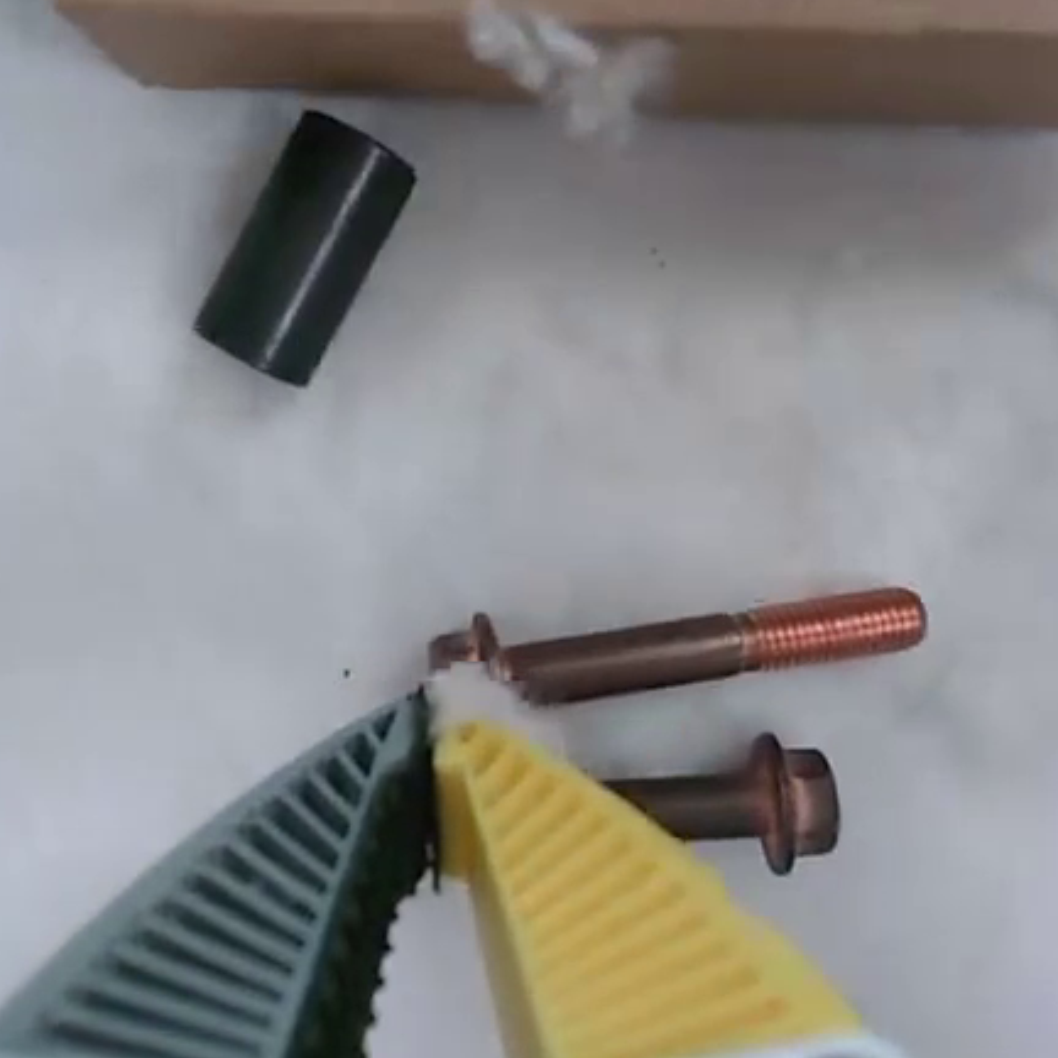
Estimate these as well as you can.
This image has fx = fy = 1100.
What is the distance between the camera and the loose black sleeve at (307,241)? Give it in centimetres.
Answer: Around 16 cm
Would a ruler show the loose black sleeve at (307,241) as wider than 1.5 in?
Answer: Nope
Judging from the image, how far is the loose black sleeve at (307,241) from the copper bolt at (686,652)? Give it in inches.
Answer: Around 3 in
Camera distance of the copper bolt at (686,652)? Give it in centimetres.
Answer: Around 17 cm
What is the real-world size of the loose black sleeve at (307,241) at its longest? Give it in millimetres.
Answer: Around 36 mm
